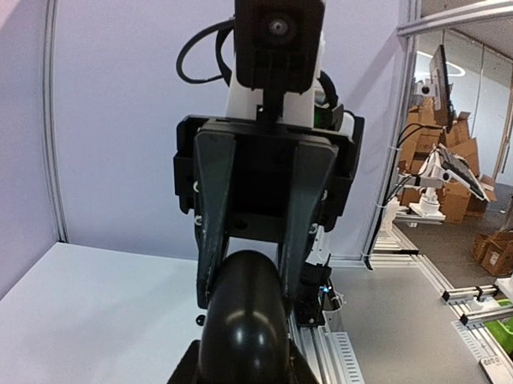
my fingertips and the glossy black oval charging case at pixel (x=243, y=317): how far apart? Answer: roughly 3.0 cm
